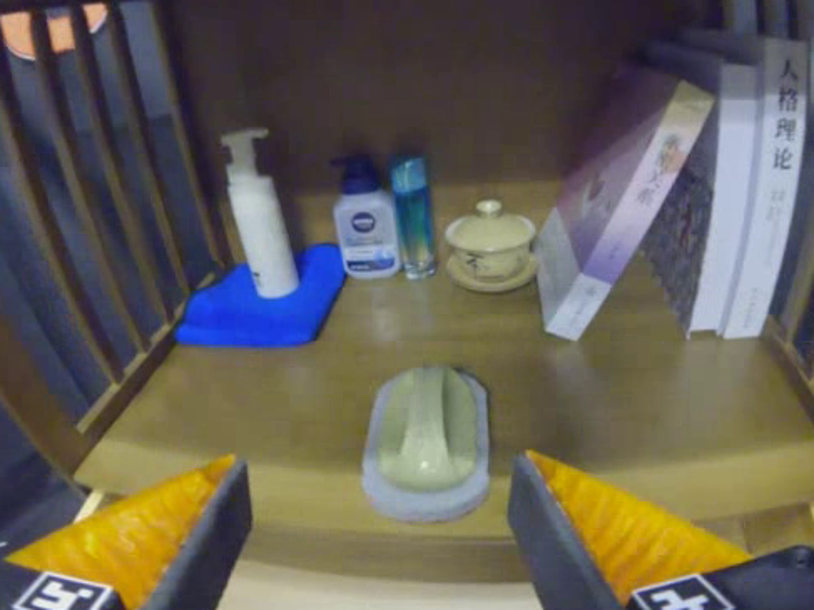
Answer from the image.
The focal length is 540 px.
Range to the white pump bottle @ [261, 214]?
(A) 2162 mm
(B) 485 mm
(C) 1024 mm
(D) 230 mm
(B)
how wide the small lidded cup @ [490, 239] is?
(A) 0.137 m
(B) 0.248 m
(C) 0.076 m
(C)
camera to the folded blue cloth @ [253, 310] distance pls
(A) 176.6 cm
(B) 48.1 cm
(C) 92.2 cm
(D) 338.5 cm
(B)
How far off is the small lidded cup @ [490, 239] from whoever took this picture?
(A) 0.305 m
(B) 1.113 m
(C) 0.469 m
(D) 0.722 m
(C)
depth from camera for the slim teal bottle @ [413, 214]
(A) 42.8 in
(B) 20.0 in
(B)
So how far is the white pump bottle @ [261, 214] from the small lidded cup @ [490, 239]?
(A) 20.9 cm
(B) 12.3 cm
(A)
